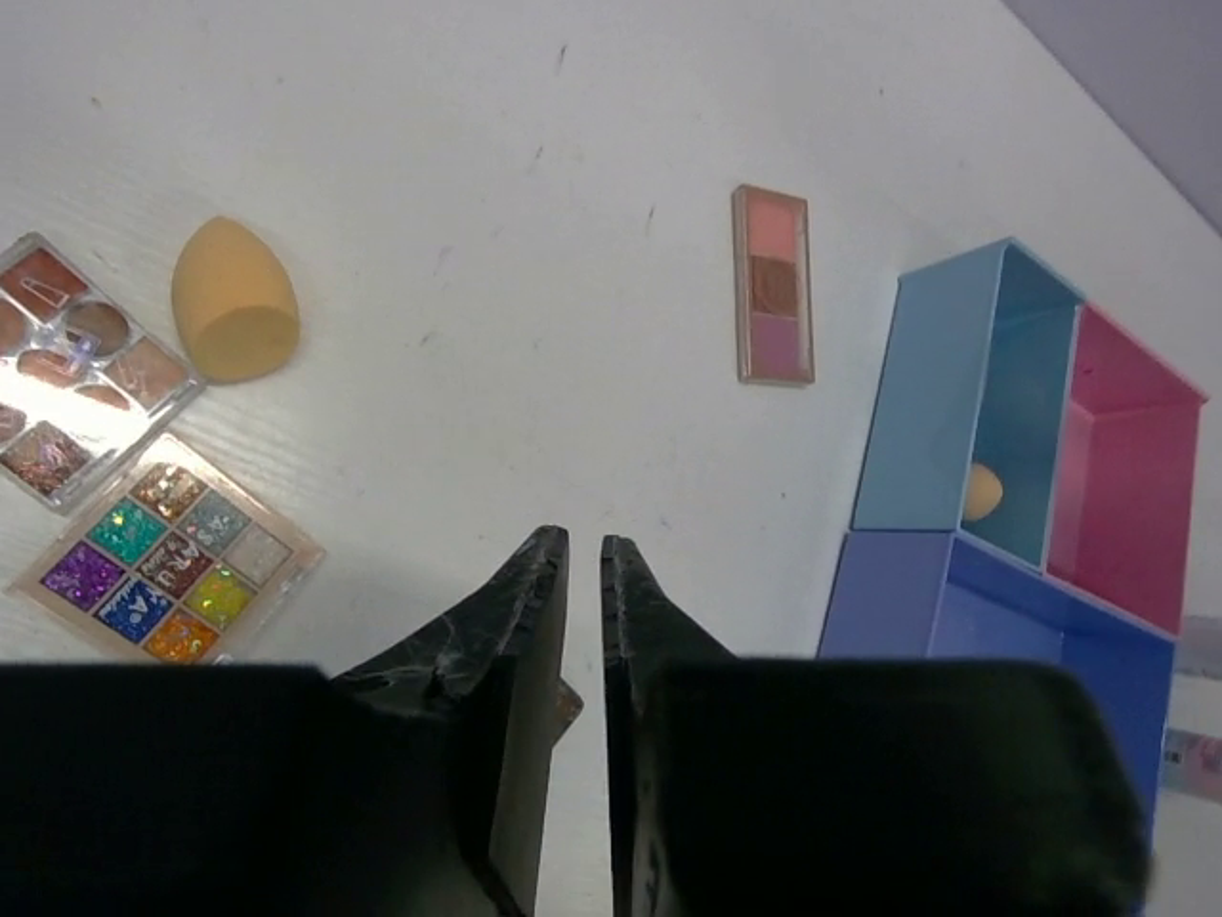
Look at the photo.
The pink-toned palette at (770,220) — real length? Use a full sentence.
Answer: The estimate for the length of the pink-toned palette at (770,220) is 105 mm.
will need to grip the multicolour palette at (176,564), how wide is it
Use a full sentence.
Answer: Side to side, the width of the multicolour palette at (176,564) is about 69 mm.
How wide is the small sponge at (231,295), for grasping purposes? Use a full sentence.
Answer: Edge to edge, the small sponge at (231,295) spans 39 mm.
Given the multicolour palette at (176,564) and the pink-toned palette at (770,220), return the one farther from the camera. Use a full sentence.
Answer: Depth comparison of the multicolour palette at (176,564) and the pink-toned palette at (770,220): the farther is the pink-toned palette.
